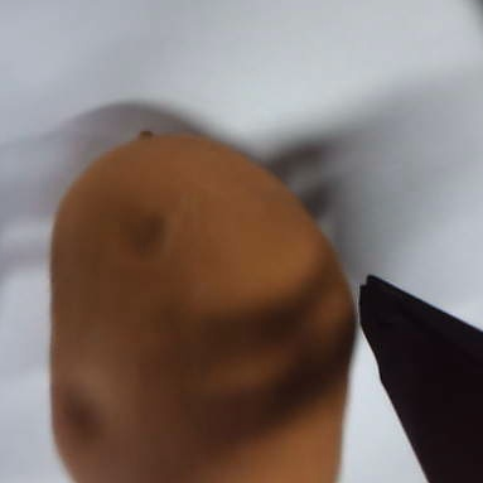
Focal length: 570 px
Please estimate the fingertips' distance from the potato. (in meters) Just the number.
0.029
